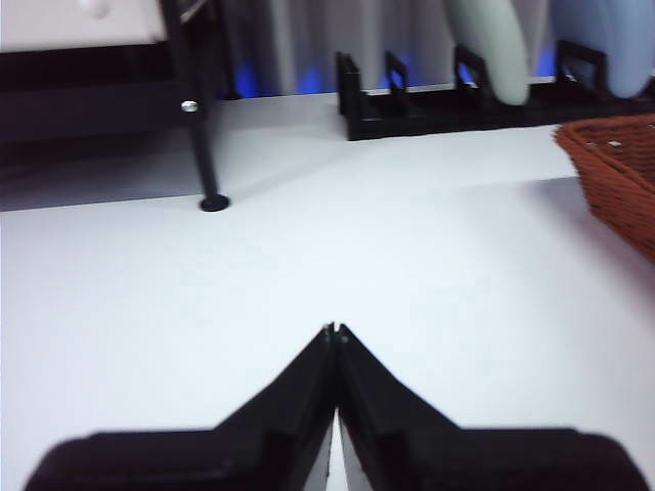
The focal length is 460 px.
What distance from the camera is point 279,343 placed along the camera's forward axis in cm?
28.1

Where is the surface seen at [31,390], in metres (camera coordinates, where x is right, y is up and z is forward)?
(-0.169, -0.080, 0.259)

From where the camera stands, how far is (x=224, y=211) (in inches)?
16.53

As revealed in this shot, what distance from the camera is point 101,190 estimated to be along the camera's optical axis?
0.463m

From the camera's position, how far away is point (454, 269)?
0.334 metres

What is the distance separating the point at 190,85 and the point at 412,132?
28.5 centimetres

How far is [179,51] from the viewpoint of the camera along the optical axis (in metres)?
0.344

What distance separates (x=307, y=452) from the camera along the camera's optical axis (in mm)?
85

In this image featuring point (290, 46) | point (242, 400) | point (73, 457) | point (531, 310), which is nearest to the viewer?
point (73, 457)

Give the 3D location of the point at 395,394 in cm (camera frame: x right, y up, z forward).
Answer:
(1.2, -2.9, 9.0)

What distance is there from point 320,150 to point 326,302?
0.869 ft

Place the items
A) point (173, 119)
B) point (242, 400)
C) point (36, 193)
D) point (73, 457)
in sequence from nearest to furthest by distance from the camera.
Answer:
point (73, 457) < point (242, 400) < point (173, 119) < point (36, 193)

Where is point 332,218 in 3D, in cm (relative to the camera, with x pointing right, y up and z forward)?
(-0.3, 2.4, 40.2)

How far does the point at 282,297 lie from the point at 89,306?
0.131m

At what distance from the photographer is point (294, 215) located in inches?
16.07

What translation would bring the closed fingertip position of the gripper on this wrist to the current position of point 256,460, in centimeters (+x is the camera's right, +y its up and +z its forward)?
(-0.9, 0.3, -8.0)

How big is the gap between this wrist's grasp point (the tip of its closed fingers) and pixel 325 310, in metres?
0.171

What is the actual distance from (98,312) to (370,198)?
24.0 centimetres

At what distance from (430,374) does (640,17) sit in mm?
473

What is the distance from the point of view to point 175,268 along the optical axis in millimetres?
349

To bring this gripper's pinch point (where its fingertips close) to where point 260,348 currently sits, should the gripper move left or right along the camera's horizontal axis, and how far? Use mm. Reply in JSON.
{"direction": "left", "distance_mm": 45}

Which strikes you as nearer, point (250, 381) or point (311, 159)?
point (250, 381)

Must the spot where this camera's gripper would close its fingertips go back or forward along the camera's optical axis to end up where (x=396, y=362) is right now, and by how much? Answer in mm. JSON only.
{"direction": "forward", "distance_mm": 132}

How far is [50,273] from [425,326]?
277 millimetres

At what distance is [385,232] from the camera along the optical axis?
1.243ft

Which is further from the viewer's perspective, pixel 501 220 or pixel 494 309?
pixel 501 220

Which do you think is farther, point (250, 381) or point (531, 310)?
point (531, 310)
